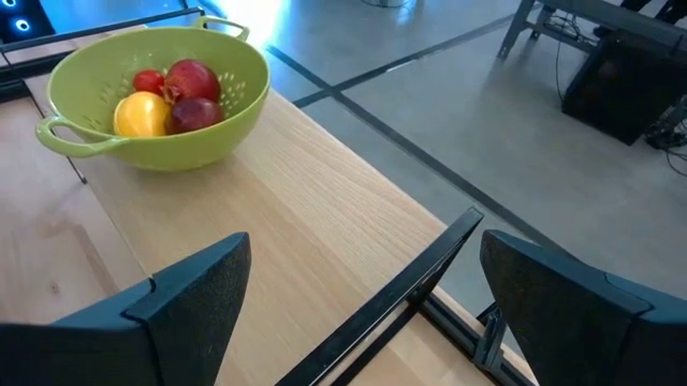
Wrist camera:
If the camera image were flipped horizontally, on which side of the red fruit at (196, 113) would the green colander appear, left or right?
right
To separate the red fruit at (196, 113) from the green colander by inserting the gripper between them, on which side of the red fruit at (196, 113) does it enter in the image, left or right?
left
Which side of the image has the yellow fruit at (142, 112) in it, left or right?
left
